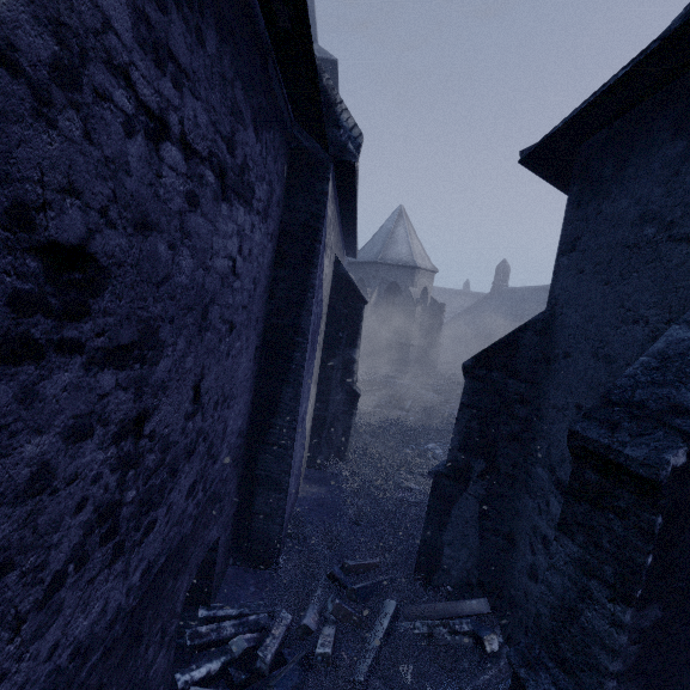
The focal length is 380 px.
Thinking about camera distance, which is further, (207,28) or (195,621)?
(195,621)

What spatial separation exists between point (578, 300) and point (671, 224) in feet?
4.69

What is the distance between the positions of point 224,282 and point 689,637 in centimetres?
445

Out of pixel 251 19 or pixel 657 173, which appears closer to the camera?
pixel 251 19

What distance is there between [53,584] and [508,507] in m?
5.69

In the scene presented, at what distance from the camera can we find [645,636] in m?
2.62

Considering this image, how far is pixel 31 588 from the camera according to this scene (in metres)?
1.68

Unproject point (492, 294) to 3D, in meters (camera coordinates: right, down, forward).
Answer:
(20.20, -7.01, 53.32)

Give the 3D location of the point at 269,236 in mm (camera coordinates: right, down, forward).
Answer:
(-1063, -1530, 5288)

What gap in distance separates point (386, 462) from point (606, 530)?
8.46m

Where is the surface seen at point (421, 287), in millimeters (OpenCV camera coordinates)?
(5399, -4126, 27340)

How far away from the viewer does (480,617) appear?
6097 mm

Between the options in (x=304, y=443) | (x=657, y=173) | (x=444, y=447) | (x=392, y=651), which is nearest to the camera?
(x=657, y=173)

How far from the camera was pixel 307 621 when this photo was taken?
5.16m

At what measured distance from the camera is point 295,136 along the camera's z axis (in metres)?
5.75

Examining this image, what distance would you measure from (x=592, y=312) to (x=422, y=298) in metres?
24.2

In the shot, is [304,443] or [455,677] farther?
[304,443]

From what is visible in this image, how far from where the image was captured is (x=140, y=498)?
8.44 feet

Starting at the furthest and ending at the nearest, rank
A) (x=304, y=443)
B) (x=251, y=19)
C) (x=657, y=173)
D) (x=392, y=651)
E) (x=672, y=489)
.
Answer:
(x=304, y=443)
(x=392, y=651)
(x=657, y=173)
(x=251, y=19)
(x=672, y=489)

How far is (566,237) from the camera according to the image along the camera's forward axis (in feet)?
17.8

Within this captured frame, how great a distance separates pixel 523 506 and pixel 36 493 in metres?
5.80

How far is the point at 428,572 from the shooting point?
6.43m

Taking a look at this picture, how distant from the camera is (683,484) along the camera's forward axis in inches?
96.7
